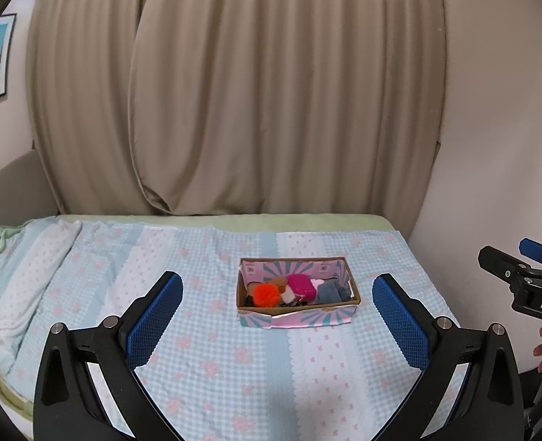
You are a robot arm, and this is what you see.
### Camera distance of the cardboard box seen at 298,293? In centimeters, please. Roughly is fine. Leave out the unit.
60

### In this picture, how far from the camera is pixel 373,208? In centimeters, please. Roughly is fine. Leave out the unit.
112

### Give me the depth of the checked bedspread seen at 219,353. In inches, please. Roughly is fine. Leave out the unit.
20

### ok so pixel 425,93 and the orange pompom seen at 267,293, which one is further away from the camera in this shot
pixel 425,93

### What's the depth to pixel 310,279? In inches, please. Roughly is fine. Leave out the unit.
27

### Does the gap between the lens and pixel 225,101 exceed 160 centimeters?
no

